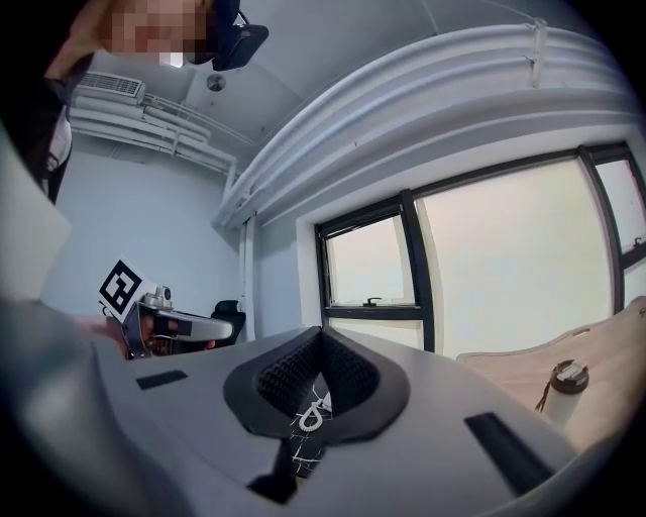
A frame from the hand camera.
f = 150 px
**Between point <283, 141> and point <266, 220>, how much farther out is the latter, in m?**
1.06

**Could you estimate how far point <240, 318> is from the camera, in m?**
1.48

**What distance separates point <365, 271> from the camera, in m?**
1.31

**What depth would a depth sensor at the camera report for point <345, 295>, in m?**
1.42

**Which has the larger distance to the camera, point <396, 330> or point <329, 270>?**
point <329, 270>

